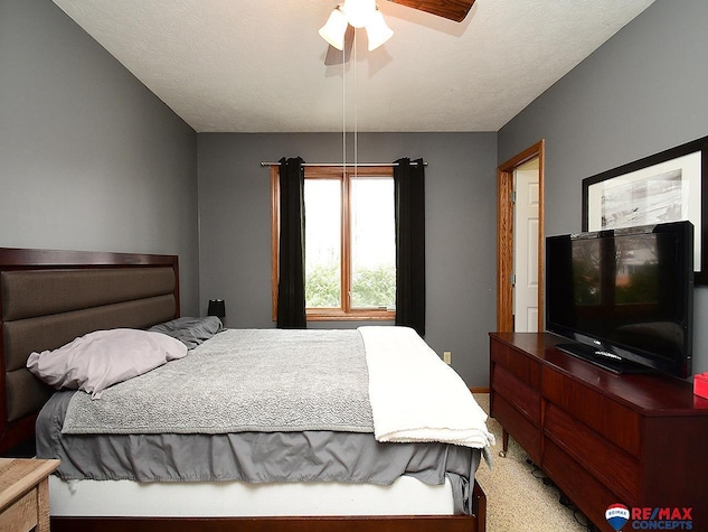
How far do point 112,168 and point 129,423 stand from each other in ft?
5.44

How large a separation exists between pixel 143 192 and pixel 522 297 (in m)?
3.50

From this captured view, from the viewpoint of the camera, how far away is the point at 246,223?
373cm

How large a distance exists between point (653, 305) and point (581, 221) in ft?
3.20

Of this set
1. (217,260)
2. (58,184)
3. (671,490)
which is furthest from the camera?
(217,260)

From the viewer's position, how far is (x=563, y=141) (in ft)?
8.57

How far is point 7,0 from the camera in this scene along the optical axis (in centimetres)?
161

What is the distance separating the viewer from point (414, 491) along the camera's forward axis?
1467 millimetres

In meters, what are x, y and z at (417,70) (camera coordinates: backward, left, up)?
(-2.51, -0.44, 1.36)

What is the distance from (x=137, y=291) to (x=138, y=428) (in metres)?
1.23

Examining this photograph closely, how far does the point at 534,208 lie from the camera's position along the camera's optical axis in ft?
11.7

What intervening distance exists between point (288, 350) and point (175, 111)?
2.39 metres

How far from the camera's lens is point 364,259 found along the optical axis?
12.4 ft

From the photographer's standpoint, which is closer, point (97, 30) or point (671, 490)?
point (671, 490)

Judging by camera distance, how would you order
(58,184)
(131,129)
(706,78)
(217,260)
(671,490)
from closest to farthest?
(671,490), (706,78), (58,184), (131,129), (217,260)

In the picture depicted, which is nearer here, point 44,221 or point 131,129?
point 44,221

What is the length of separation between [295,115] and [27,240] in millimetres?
2243

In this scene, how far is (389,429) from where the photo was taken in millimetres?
1414

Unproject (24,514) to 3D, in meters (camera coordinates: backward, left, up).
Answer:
(-1.08, 0.99, -0.74)

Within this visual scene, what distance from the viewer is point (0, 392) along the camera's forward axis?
1474 millimetres

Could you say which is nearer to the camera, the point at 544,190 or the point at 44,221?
the point at 44,221

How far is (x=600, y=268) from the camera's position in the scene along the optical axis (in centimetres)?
194

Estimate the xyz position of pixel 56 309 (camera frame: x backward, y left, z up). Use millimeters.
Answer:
(-1765, 1455, -213)
